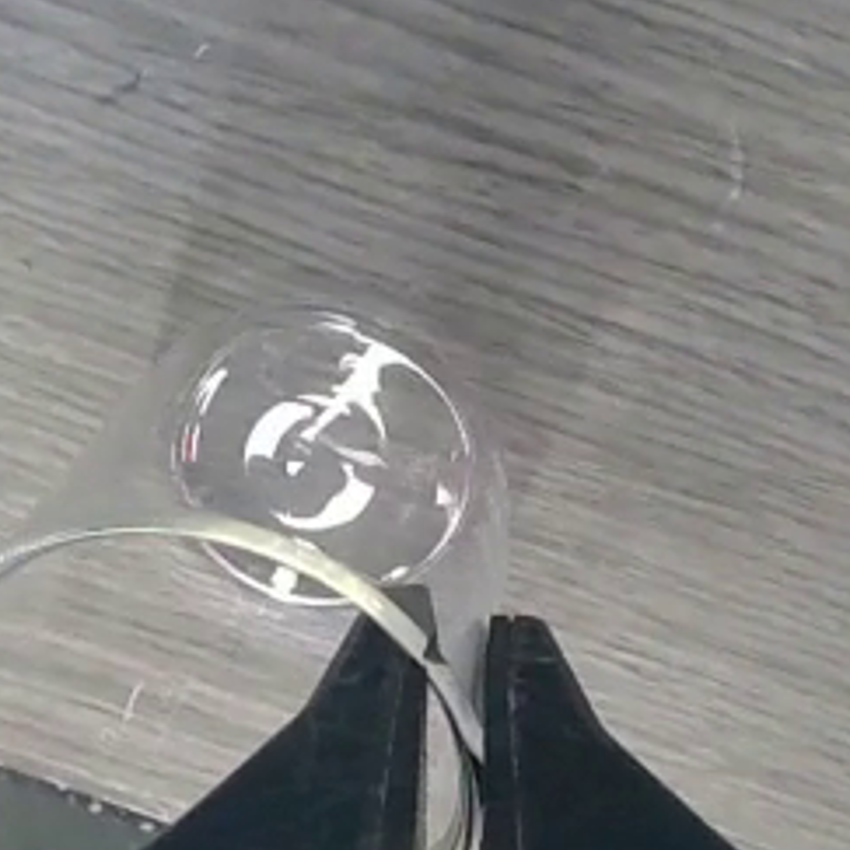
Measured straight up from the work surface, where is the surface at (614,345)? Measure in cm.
0
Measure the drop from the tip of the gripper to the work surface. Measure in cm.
4
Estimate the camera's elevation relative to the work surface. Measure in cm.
17
